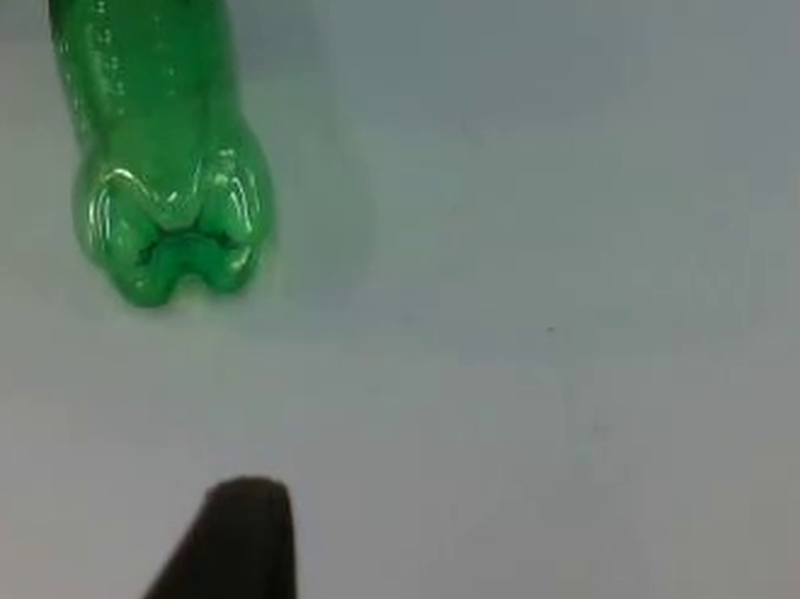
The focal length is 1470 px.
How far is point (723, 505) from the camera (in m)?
0.43
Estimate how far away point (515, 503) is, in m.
0.43
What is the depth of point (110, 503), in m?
0.43
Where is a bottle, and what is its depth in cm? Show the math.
Position in the image: (170, 200)
Opposite edges: (58, 43), (228, 20)
Size in the image = √((228 - 58)² + (43 - 20)²) = 172 px
Real size ≈ 5.7 cm
Depth = focal length × real size / size in the image = 1470 × 5.7 / 172 = 48.7 cm
